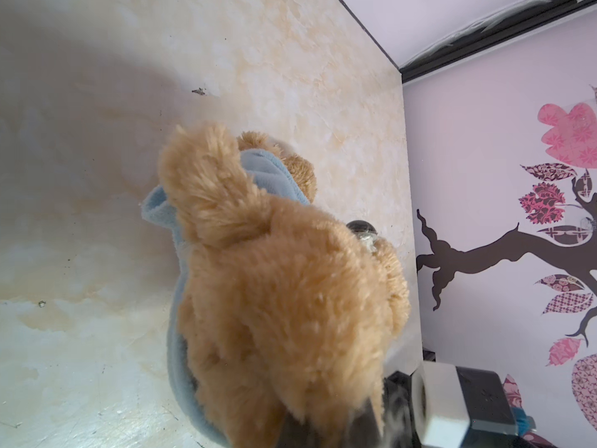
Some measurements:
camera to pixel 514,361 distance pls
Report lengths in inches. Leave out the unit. 23.4
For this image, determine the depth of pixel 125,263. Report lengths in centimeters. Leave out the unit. 23.4
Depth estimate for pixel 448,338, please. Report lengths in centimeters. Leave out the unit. 69.4
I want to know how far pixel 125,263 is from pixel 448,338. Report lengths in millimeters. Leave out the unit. 738
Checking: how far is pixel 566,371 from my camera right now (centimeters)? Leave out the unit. 53.2
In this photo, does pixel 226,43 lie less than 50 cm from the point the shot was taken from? Yes.
